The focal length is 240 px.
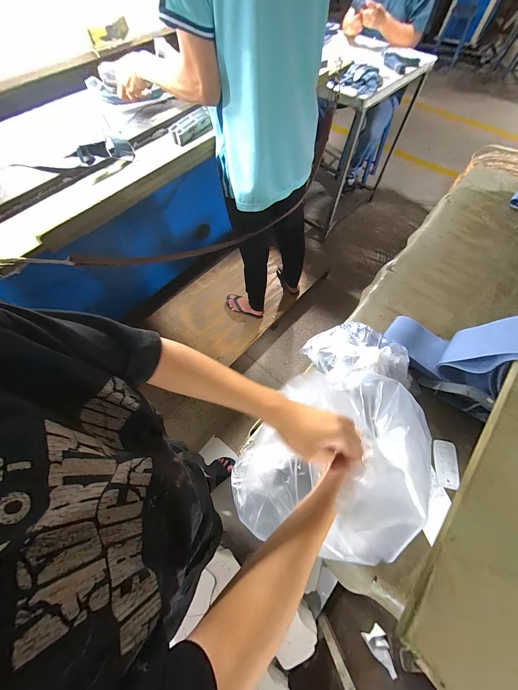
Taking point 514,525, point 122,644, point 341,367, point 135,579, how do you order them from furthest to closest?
1. point 341,367
2. point 514,525
3. point 135,579
4. point 122,644

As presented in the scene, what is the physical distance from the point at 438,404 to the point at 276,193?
819mm

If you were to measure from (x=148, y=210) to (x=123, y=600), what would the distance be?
1.50 m

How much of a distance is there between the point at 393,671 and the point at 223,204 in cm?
222.3

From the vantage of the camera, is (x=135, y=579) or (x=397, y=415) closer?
(x=135, y=579)

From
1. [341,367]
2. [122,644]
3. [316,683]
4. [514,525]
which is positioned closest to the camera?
[122,644]

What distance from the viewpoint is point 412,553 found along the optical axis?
495mm

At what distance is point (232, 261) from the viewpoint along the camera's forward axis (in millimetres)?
1697

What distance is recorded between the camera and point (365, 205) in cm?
208.0

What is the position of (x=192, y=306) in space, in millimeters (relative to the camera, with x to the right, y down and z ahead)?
(-436, -252, 1601)

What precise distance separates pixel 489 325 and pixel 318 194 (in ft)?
7.02

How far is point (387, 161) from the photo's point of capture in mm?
2083

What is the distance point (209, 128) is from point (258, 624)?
3.628 feet

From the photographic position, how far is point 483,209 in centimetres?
98.9

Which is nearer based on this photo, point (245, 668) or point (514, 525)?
point (245, 668)

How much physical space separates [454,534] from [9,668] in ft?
1.53

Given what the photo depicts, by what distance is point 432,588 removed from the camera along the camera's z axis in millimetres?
318

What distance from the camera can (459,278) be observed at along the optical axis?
838mm

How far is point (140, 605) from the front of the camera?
223 mm

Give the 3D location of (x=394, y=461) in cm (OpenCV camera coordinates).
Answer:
(17.3, 14.9, 31.1)

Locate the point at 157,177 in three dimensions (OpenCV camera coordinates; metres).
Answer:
(-0.292, -0.481, 0.696)

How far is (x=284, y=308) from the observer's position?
1.53m
